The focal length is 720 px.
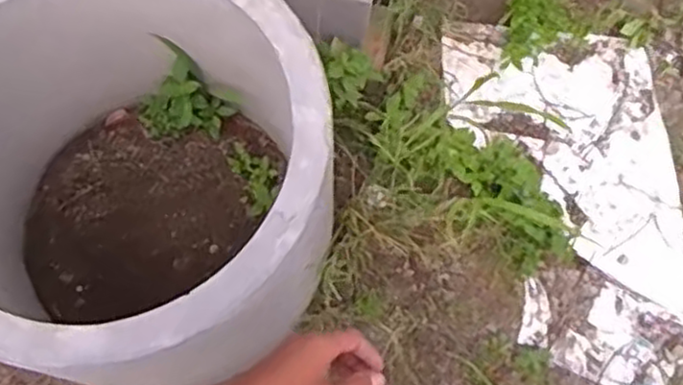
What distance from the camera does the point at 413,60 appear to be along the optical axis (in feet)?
5.391

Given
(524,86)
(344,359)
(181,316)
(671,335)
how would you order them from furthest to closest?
(524,86)
(671,335)
(181,316)
(344,359)

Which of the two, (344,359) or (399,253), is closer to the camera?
(344,359)

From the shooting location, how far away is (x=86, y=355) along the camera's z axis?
0.975 meters

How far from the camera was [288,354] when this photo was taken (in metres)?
0.593

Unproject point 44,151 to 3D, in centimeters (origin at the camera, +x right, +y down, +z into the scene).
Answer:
(-63.7, -9.0, 151.0)

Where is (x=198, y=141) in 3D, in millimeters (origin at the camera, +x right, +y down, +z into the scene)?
(-317, -114, 1565)

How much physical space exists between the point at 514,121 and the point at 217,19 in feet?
2.327

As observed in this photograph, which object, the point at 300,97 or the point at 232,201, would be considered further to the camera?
the point at 232,201

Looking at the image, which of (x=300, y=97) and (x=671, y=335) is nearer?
(x=300, y=97)

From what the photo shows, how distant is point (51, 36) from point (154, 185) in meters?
0.400

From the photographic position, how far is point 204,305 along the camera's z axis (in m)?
1.015

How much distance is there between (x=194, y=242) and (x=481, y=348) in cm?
62.8

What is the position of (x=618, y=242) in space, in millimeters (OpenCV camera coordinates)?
(582, 102, 1569)

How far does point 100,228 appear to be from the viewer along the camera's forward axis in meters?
1.521

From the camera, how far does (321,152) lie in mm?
1074

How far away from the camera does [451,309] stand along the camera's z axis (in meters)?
1.524

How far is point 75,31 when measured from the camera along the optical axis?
1317 millimetres

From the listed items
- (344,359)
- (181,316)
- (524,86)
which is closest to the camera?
(344,359)

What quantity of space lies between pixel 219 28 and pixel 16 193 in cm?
54.2

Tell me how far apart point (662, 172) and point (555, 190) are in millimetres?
232

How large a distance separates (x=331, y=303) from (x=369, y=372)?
2.721 ft

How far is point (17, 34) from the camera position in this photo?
4.003 ft
